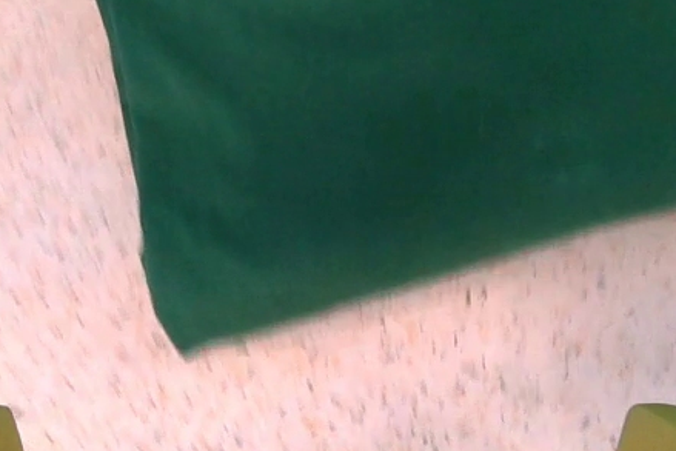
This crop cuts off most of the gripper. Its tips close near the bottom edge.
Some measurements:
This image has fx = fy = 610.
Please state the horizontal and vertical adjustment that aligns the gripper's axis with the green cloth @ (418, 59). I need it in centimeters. 4.2 cm to the right and 2.0 cm up.
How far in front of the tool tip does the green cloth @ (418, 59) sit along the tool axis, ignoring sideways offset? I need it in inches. 7.0 in.
